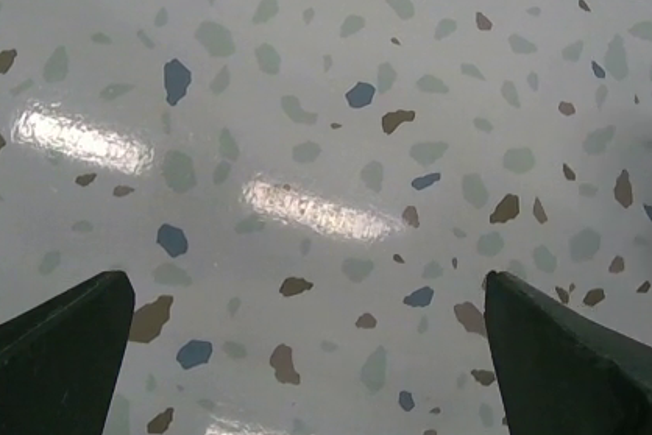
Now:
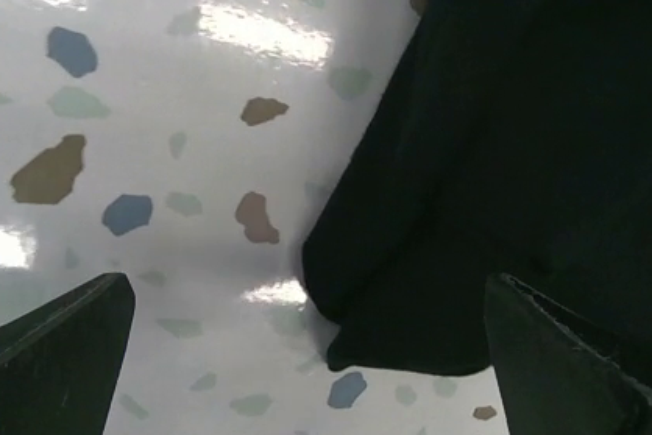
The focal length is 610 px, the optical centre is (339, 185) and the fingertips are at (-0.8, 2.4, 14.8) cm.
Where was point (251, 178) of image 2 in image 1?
[282, 334]
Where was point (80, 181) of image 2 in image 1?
[165, 328]
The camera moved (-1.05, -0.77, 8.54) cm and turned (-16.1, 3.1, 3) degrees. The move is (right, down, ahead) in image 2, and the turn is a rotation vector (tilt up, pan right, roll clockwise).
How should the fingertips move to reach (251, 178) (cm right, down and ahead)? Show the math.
In image 1: (282, 334)
Lens distortion: small
Corrected for the turn = (282, 334) rotated by (16.1, -3.1, -3) degrees = (254, 164)
Shift in y = 164 - 178 = -14 px
Pixels from centre = 164 - 185 = -21 px
Depth = (focal length * move down - pixels from centre * move ahead) / shift = (610 * (-0.77) - (-21) * 8.54) / (-14) = (-469.7 - (-179.34)) / (-14) = -290.36 / (-14) = 20.7 cm
Right of the camera = (x - centre x) * depth / focal length = (251 - 339) * 20.7 / 610 = -3.0 cm
Down from the camera = (y - centre y) * depth / focal length = (178 - 185) * 20.7 / 610 = -0.2 cm
From the fingertips = (right, down, depth) - fingertips = (-3.0, -0.2, 20.7) - (-0.8, 2.4, 14.8) = (-2.2, -2.6, 5.9) cm
Between the fingers? no
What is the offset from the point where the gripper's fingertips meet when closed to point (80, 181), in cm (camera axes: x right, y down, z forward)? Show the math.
In image 1: (165, 328)
Lens distortion: small
Corrected for the turn = (165, 328) rotated by (16.1, -3.1, -3) degrees = (137, 165)
Shift in x = 137 - 80 = 57 px
Pixels from centre = 137 - 339 = -202 px
Depth = (focal length * move right - pixels from centre * move ahead) / shift = (610 * (-1.05) - (-202) * 8.54) / 57 = (-640.5 - (-1725.08)) / 57 = 1084.58 / 57 = 19.0 cm
Right of the camera = (x - centre x) * depth / focal length = (80 - 339) * 19.0 / 610 = -8.1 cm
Down from the camera = (y - centre y) * depth / focal length = (181 - 185) * 19.0 / 610 = -0.1 cm
From the fingertips = (right, down, depth) - fingertips = (-8.1, -0.1, 19.0) - (-0.8, 2.4, 14.8) = (-7.3, -2.5, 4.2) cm
Between the fingers? no
